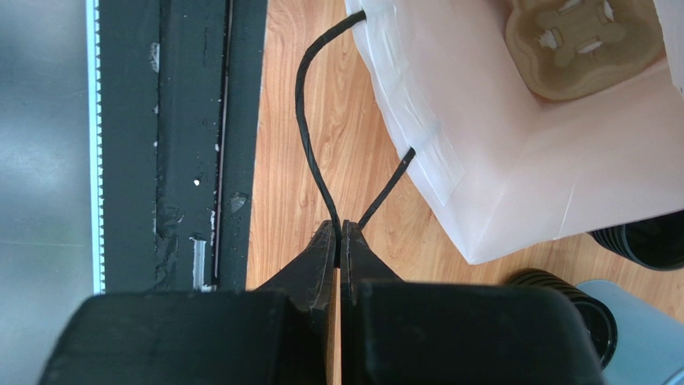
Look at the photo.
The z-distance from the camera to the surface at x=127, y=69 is 33cm.
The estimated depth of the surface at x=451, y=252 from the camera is 40cm.
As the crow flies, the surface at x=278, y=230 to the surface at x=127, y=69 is 22cm.
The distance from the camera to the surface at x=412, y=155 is 20cm.
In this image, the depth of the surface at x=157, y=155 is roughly 36cm.
